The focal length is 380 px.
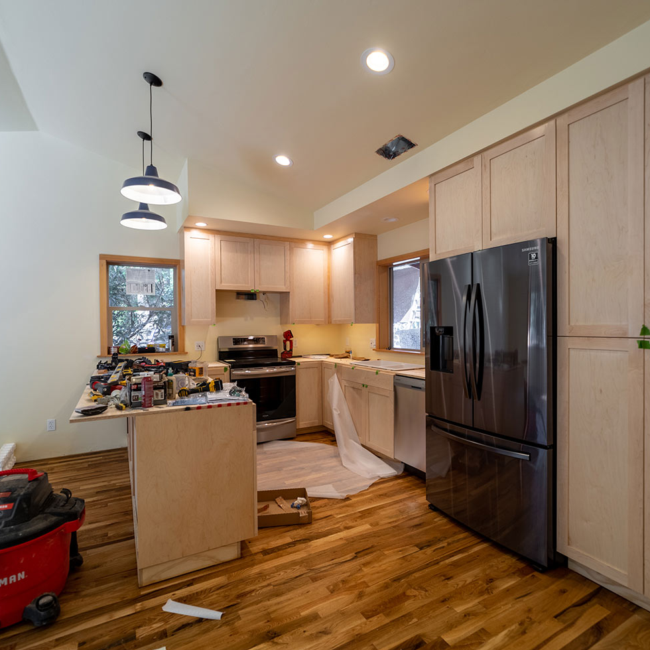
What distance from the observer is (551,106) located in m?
2.03

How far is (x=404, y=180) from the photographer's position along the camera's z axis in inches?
119

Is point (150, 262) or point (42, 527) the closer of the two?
point (42, 527)

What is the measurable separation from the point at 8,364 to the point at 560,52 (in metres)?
5.04

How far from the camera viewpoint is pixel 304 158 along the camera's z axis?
338 centimetres

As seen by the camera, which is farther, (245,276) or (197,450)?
(245,276)

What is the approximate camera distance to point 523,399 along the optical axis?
2.09 meters

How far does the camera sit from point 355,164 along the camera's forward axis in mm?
3288

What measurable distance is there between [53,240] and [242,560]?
12.1ft

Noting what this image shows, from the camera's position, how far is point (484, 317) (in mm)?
2286

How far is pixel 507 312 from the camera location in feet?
7.09

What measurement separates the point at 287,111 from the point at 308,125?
0.19 m

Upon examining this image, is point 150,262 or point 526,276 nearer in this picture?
point 526,276

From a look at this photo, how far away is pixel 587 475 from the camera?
6.32ft

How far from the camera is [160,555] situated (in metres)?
2.01

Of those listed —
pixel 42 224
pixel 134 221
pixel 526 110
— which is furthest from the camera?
pixel 42 224

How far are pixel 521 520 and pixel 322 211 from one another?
3398mm

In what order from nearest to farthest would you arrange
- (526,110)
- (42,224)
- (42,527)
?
(42,527) < (526,110) < (42,224)

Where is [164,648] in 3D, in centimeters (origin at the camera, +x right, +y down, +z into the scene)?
(-67, 136, 158)

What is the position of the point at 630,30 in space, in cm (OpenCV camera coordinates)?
(140, -134, 172)

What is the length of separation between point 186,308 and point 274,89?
7.86ft

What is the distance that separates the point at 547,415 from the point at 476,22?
80.1 inches

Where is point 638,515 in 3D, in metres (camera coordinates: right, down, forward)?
(1.45, 0.88, 1.74)
